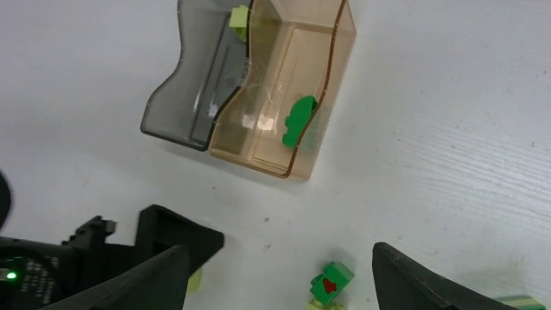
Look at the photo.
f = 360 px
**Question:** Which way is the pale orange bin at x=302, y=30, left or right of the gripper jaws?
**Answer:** Pretty sure it's right.

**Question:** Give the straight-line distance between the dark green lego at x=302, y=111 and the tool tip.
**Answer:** 19.7 cm.

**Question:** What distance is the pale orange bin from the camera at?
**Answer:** Somewhere near 35.7 cm.

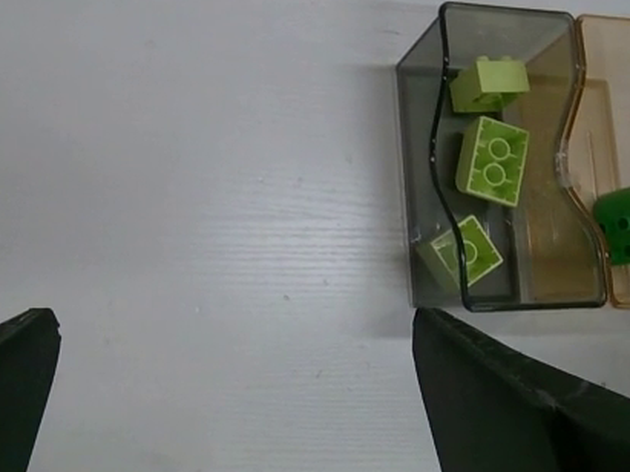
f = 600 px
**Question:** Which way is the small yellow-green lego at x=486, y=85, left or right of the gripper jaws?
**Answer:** Pretty sure it's right.

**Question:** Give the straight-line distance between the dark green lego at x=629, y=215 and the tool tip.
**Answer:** 30.4 cm.

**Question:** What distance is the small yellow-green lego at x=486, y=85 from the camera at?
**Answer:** Somewhere near 33.9 cm.

